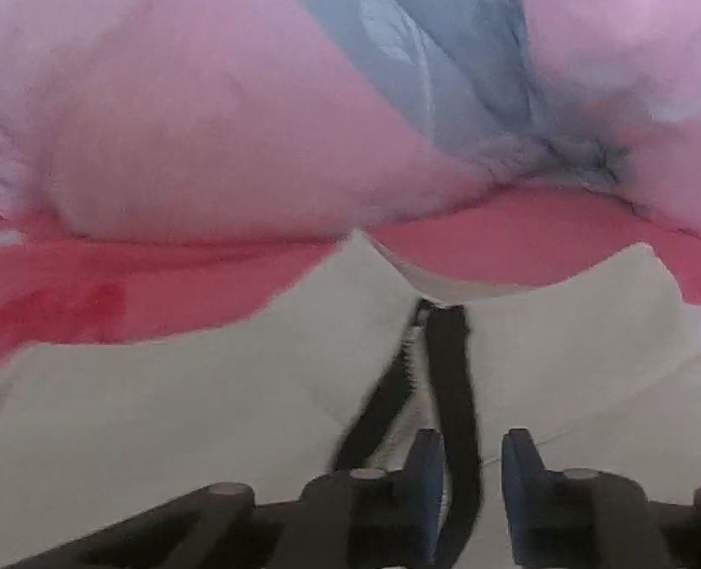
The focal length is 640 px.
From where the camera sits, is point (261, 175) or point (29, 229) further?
point (29, 229)

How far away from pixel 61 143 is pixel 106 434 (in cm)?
23.7

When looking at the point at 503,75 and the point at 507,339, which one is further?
the point at 503,75

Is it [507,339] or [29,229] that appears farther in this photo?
[29,229]

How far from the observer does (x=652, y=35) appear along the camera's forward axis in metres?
0.24

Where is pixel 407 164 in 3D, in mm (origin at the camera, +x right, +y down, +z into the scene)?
(31, -67, 352)

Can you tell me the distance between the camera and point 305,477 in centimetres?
22.3

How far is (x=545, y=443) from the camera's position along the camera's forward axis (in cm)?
20.7

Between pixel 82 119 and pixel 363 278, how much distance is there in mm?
239

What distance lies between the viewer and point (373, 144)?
347 millimetres

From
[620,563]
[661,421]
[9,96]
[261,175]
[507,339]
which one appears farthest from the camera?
[9,96]

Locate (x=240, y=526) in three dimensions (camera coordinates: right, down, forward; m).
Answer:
(-0.016, 0.032, 0.082)

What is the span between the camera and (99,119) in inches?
14.87

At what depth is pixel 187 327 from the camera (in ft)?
1.09

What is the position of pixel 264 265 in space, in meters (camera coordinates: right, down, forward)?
(-0.049, -0.011, 0.361)

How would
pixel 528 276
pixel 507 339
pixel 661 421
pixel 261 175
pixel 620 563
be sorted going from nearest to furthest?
1. pixel 620 563
2. pixel 661 421
3. pixel 507 339
4. pixel 528 276
5. pixel 261 175

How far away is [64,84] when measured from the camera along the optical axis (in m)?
0.39

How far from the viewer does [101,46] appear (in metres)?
0.38

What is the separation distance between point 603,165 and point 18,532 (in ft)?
1.12

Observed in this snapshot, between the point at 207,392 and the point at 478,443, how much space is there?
0.373 ft

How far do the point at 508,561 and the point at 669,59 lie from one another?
0.21 metres

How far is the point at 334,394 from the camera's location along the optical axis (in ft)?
0.80

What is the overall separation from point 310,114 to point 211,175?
0.224ft
